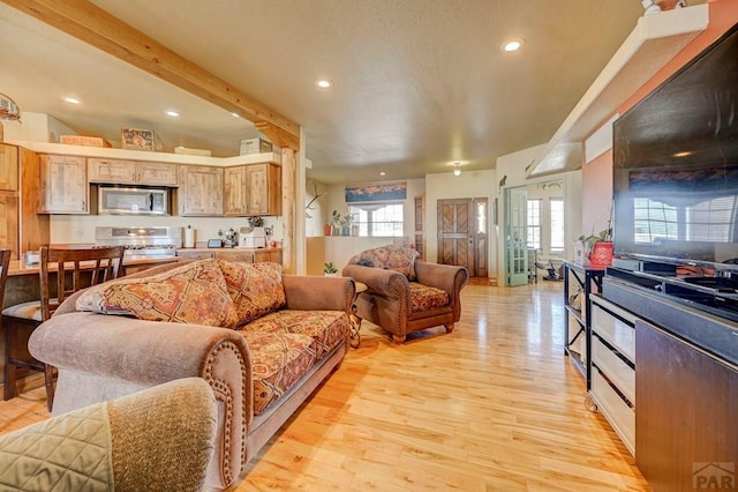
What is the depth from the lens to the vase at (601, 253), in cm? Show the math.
Opposite edges: (601, 241), (601, 268)
Actual span across the view ≈ 18.2 cm
Apparent span = 268 - 241 = 27 px
Focal length ≈ 290 px
Depth = focal length * actual span / apparent span = 290 * 18.2 / 27 = 195.5 cm
